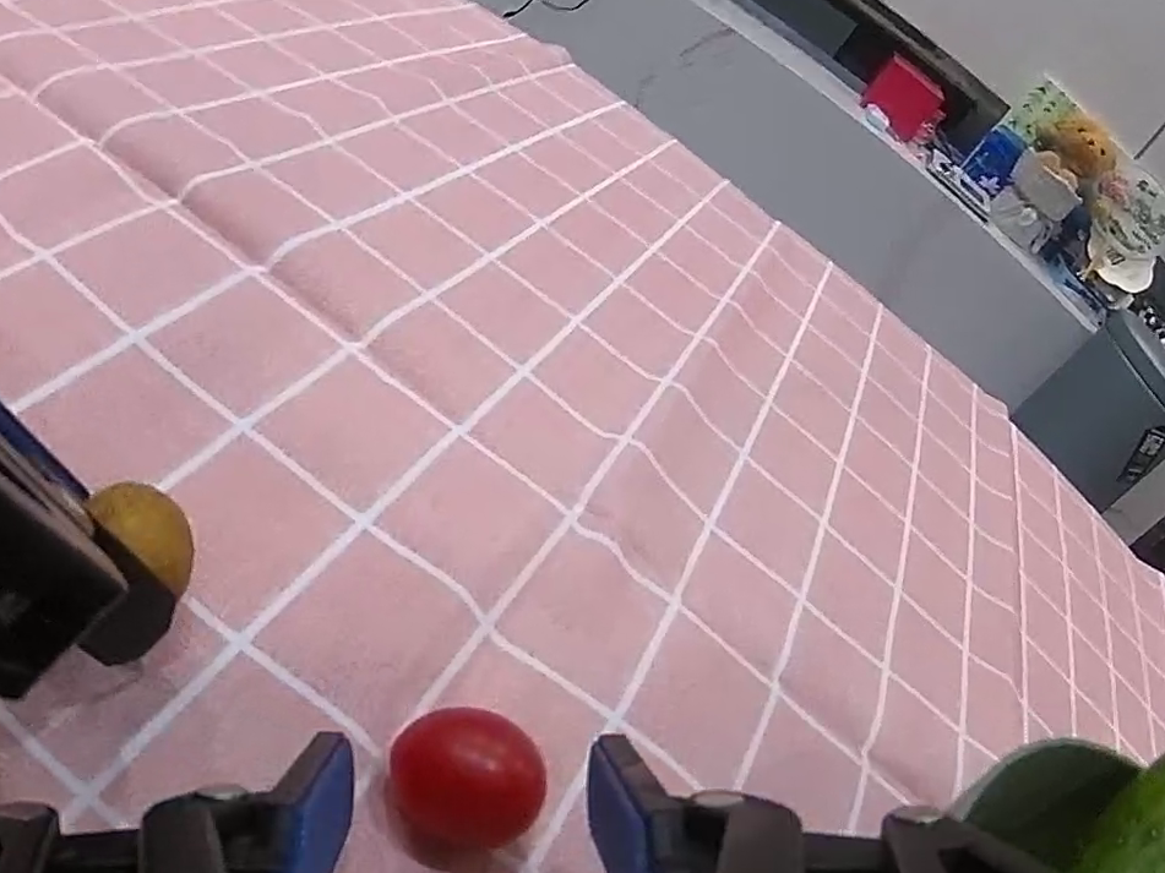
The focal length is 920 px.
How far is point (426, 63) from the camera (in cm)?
40.8
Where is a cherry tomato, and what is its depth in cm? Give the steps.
Position in the image: (468, 775)
Edges: (386, 783), (548, 783)
Size in pixels = 548 − 386 = 162 px
Actual size ≈ 3.1 cm
Distance from the camera = focal length × actual size ÷ size in pixels = 920 × 3.1 ÷ 162 = 17.6 cm
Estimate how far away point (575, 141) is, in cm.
42.3
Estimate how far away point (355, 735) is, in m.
0.18
